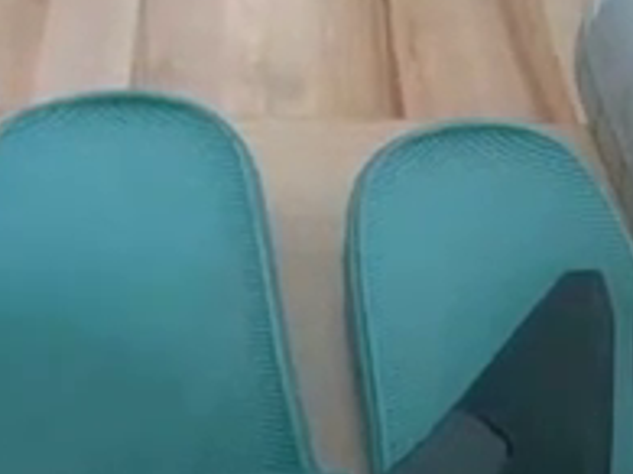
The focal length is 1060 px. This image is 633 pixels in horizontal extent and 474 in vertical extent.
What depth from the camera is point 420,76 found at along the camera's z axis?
57.5cm

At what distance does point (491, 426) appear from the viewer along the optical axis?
0.232ft

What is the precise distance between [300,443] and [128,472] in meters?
0.036

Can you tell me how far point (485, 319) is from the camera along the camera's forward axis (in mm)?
248

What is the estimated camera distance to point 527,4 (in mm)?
614

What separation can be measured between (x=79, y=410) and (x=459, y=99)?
0.361 m

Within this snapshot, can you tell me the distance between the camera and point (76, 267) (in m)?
0.271

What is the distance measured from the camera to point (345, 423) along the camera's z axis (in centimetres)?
25.9

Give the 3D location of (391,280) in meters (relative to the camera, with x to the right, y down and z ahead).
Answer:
(0.018, 0.010, 0.249)

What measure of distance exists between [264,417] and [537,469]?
7.33 inches

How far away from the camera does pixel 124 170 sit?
0.290 meters

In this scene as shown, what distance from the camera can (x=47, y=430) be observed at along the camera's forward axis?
24.3cm

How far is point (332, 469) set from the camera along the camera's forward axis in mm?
249

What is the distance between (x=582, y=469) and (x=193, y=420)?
0.618 feet

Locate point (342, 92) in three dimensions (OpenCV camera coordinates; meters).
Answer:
(0.016, -0.078, 0.566)

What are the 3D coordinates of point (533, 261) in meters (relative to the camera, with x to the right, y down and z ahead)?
(0.054, 0.006, 0.256)
